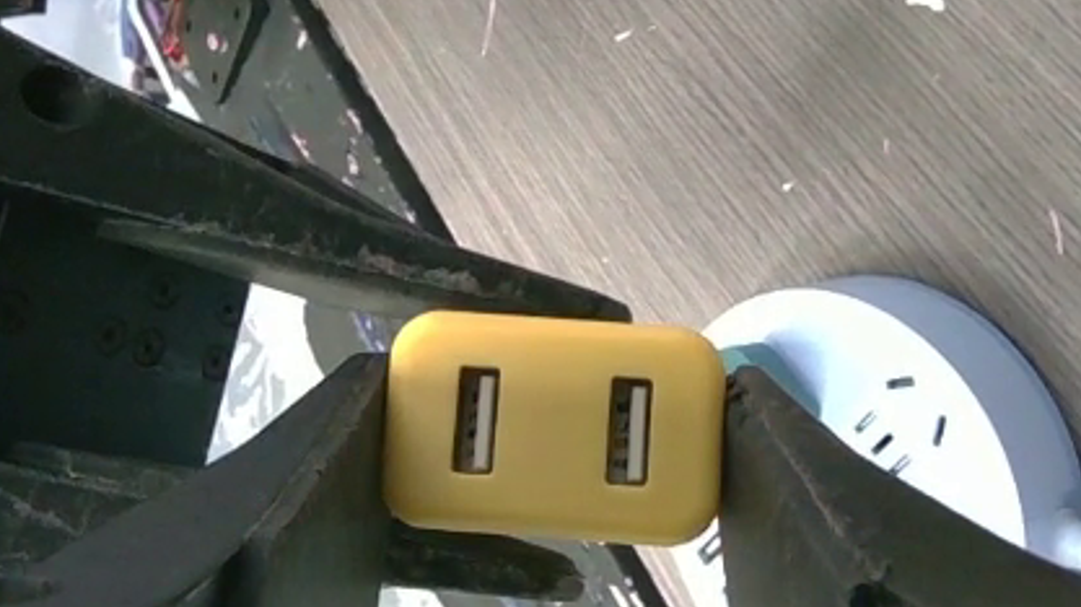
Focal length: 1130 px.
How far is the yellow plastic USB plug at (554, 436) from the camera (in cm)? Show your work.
Real size ≈ 2.5 cm
Edges: (548, 537), (562, 319)
Apparent size = √((562 − 548)² + (537 − 319)²) = 218 px
Depth = focal length × real size ÷ apparent size = 1130 × 2.5 ÷ 218 = 13.0 cm
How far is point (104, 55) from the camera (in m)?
0.678
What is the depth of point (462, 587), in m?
0.147
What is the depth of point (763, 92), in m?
0.312
